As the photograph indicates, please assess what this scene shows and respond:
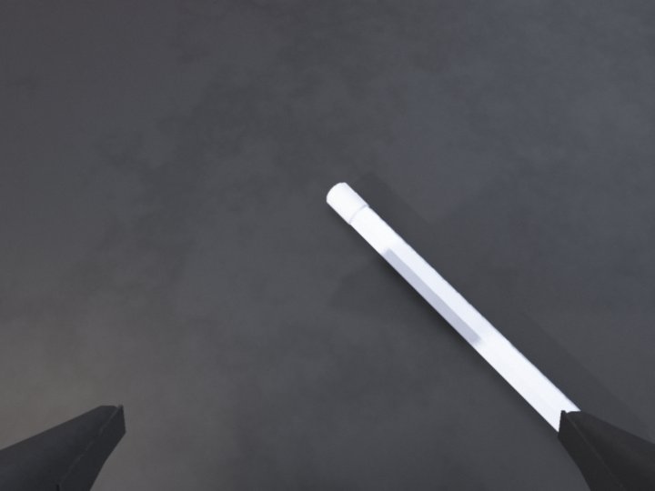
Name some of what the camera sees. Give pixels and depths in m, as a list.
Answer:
- pencil [452,306]: 0.155 m

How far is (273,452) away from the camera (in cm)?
14.6

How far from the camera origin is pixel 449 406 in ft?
0.494

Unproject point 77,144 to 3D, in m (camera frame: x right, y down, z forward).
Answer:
(-0.102, -0.041, 0.197)

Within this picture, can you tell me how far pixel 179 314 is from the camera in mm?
165

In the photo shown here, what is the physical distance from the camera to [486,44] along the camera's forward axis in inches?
8.46

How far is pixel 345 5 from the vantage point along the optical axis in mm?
228

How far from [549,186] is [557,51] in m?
0.072

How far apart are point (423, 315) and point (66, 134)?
16.0 centimetres

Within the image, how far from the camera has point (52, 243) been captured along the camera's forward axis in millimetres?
178

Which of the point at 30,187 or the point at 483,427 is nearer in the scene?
the point at 483,427

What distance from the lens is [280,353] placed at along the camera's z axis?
0.159 m

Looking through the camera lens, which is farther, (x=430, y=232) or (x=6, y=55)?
(x=6, y=55)

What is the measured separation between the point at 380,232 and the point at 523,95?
3.70 inches

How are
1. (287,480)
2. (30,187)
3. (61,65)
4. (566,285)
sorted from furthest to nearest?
1. (61,65)
2. (30,187)
3. (566,285)
4. (287,480)

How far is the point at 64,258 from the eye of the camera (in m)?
0.175

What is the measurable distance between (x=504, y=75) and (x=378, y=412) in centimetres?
15.0

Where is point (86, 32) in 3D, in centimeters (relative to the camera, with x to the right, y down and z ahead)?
(-11.2, -9.9, 22.4)
